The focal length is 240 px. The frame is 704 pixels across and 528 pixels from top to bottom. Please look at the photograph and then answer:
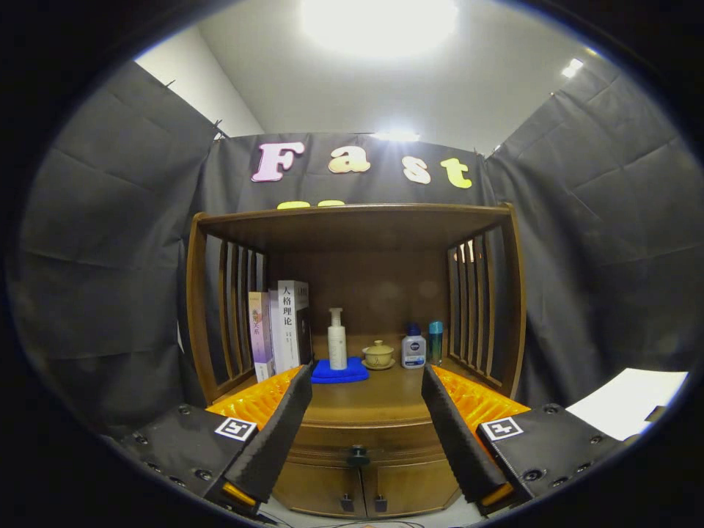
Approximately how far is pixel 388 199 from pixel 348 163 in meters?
0.33

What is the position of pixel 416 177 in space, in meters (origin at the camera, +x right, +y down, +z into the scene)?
(0.352, -0.564, 1.247)

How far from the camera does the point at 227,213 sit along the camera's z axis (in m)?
1.08

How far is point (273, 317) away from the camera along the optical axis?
501 millimetres

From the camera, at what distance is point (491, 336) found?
0.40 m

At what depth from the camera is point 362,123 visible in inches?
88.43

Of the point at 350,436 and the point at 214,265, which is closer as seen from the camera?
the point at 350,436

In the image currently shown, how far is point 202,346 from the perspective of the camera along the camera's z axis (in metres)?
0.34

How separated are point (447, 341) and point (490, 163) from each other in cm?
147.2

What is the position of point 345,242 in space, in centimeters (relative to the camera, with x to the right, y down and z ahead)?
(-1.5, -5.9, 57.3)

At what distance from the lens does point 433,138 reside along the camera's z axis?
2.15 m

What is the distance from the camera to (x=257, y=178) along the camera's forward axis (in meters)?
1.14

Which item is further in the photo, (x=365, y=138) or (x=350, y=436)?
(x=365, y=138)

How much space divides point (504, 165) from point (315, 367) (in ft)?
5.44

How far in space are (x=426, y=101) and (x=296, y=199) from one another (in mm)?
1896

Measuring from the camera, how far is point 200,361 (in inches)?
12.64

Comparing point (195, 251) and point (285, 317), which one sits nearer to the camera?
point (195, 251)

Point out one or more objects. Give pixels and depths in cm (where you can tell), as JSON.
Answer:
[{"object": "small lidded cup", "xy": [378, 356], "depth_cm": 55.1}, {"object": "dark round knob", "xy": [358, 455]}, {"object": "clear bottle", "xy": [414, 347]}, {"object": "white pump bottle", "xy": [336, 342], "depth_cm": 55.2}, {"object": "blue cloth", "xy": [335, 376], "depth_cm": 48.7}]
